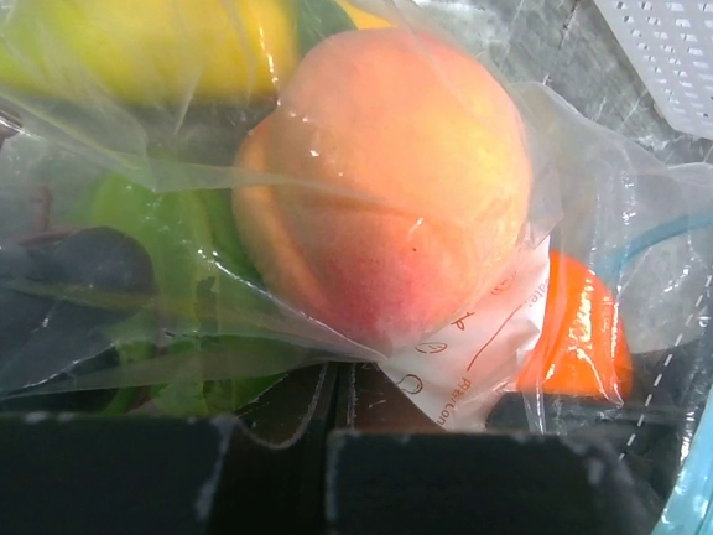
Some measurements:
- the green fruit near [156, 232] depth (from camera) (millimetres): 119
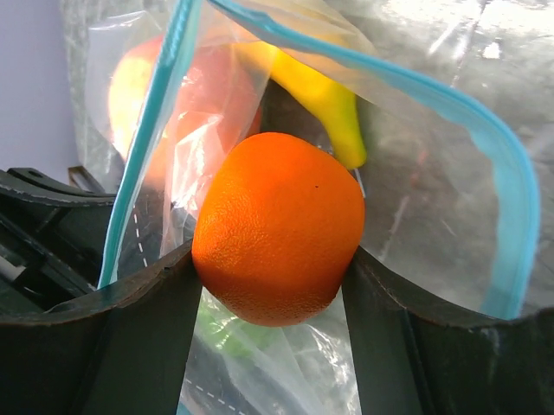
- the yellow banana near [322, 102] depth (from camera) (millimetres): 152
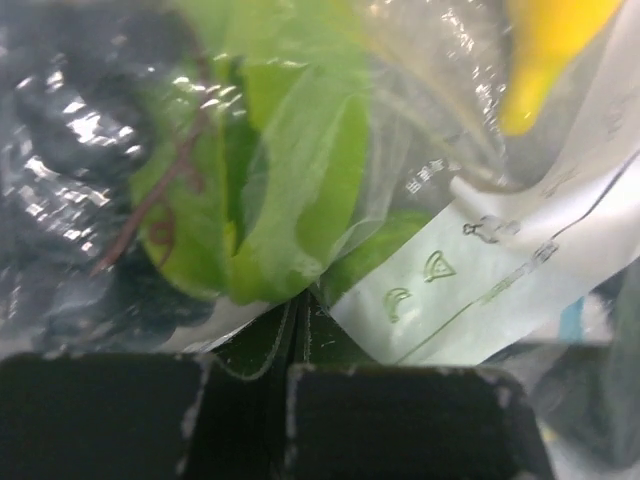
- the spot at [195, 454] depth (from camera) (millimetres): 34
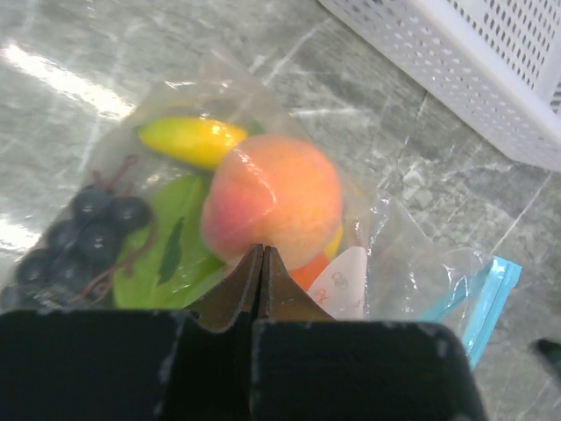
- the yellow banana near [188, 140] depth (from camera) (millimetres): 194
